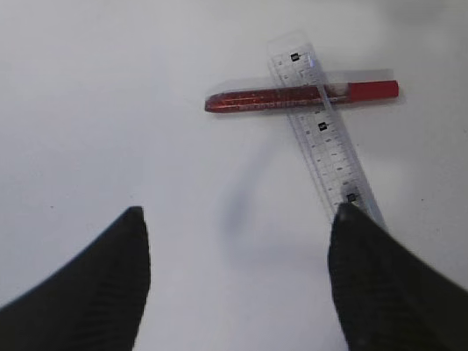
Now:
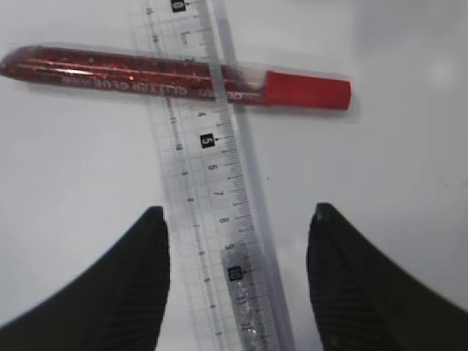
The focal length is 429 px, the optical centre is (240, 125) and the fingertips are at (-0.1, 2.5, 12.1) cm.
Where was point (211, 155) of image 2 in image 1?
[326, 134]
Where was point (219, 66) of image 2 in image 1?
[322, 85]
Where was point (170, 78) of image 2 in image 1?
[296, 96]
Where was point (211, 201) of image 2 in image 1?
[330, 159]
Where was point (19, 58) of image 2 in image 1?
[216, 100]
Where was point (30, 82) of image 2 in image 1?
[223, 113]
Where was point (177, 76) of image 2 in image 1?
[300, 95]
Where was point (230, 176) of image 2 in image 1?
[339, 144]
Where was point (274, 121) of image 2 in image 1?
[357, 110]
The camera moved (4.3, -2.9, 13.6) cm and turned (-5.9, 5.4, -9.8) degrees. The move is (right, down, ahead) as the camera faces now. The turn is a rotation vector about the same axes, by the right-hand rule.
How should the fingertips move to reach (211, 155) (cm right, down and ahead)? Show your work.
In image 1: (326, 134)
Lens distortion: small
Without the rotation = (326, 134) rotated by (5.9, -5.4, 9.8) degrees = (286, 101)
Parallax in x = 286 − 211 = 75 px
Pixels from centre = 286 − 240 = 46 px
Depth = (focal length × move right − pixels from centre × move ahead) ÷ parallax = (429 × 4.3 − 46 × 13.6) ÷ 75 = (1844.7 − 625.6) ÷ 75 = 1219.1 ÷ 75 = 16.3 cm
Right of the camera = (x − centre x) × depth ÷ focal length = (211 − 240) × 16.3 ÷ 429 = -1.1 cm
Down from the camera = (y − centre y) × depth ÷ focal length = (155 − 125) × 16.3 ÷ 429 = 1.1 cm
From the fingertips = (right, down, depth) − fingertips = (-1.1, 1.1, 16.3) − (-0.1, 2.5, 12.1) = (-1.0, -1.4, 4.2) cm
Between the fingers? no
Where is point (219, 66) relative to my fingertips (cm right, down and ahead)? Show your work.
In image 1: (322, 85)
Lens distortion: small
Without the rotation = (322, 85) rotated by (5.9, -5.4, 9.8) degrees = (291, 52)
Parallax in x = 291 − 219 = 72 px
Pixels from centre = 291 − 240 = 51 px
Depth = (focal length × move right − pixels from centre × move ahead) ÷ parallax = (429 × 4.3 − 51 × 13.6) ÷ 72 = (1844.7 − 693.6) ÷ 72 = 1151.1 ÷ 72 = 16.0 cm
Right of the camera = (x − centre x) × depth ÷ focal length = (219 − 240) × 16.0 ÷ 429 = -0.8 cm
Down from the camera = (y − centre y) × depth ÷ focal length = (66 − 125) × 16.0 ÷ 429 = -2.2 cm
From the fingertips = (right, down, depth) − fingertips = (-0.8, -2.2, 16.0) − (-0.1, 2.5, 12.1) = (-0.7, -4.7, 3.9) cm
Between the fingers? no
